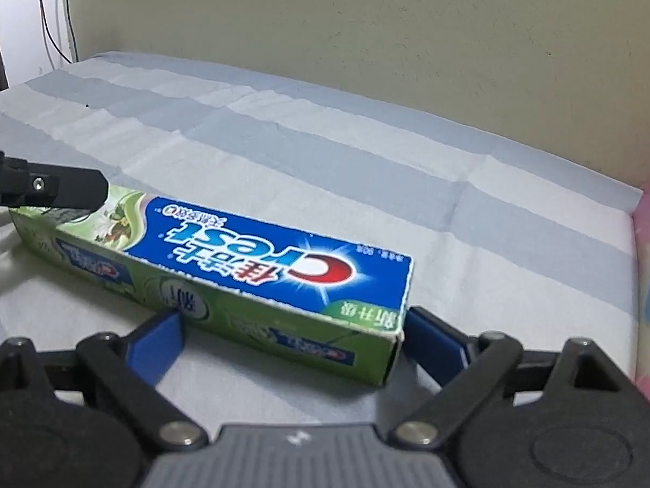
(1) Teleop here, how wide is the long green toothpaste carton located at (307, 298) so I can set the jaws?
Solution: That'd be about 4.2cm.
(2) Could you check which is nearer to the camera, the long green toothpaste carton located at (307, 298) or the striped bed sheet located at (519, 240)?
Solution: The long green toothpaste carton.
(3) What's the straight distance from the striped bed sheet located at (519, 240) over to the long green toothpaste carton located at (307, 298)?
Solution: About 14.3cm, straight-line.
